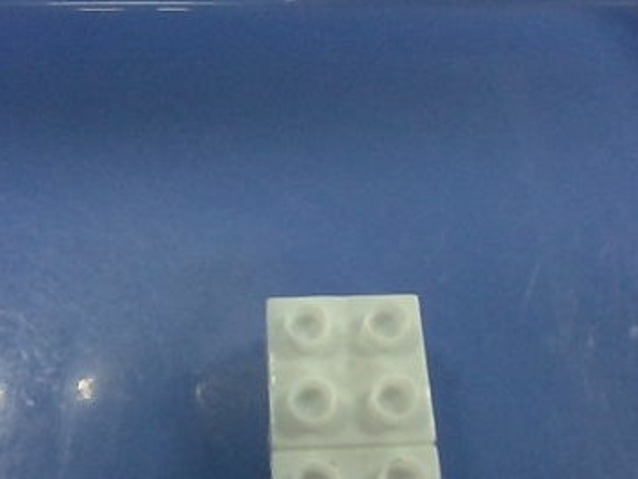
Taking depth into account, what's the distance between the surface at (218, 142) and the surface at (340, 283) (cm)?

5 centimeters.

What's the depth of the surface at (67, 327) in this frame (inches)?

7 inches.

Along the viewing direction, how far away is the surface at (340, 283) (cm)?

19 centimeters.

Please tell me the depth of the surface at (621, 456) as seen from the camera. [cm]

18 centimeters.

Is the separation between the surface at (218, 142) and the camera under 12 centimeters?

No.

